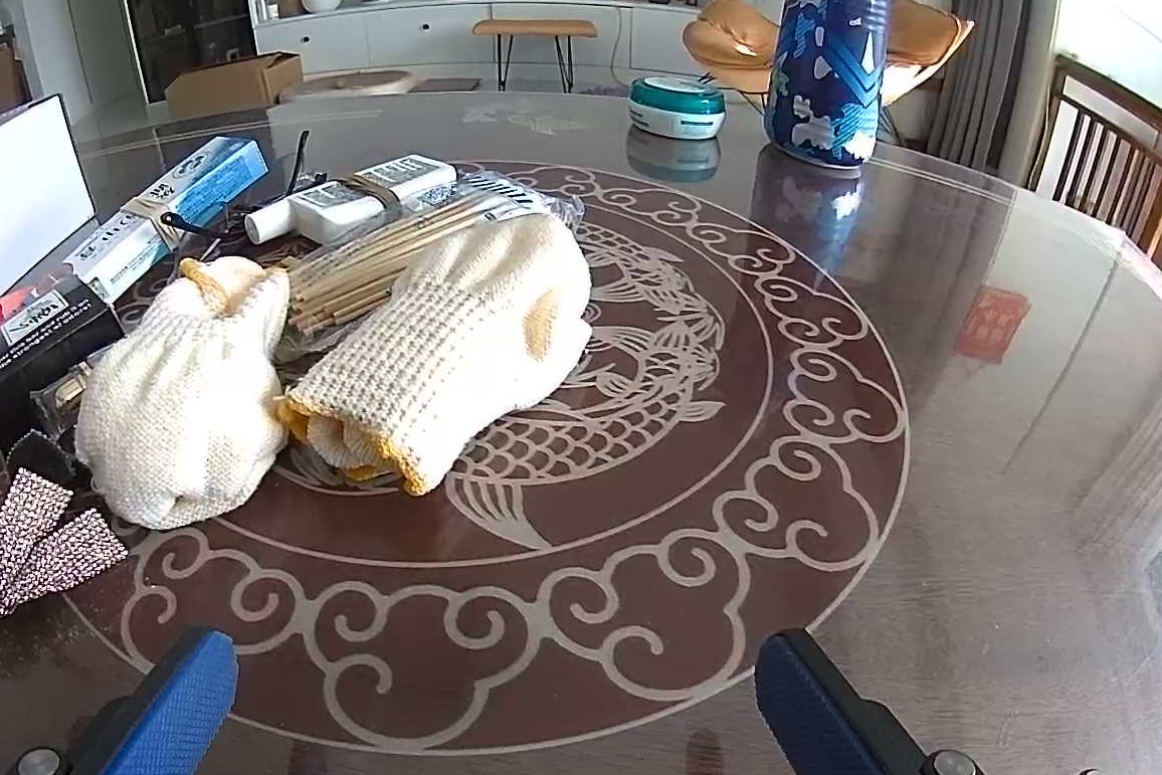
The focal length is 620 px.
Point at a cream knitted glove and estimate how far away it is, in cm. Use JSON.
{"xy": [478, 332], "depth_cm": 17.1}
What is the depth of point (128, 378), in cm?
15.0
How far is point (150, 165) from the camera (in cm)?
43.5
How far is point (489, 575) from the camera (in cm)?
15.8
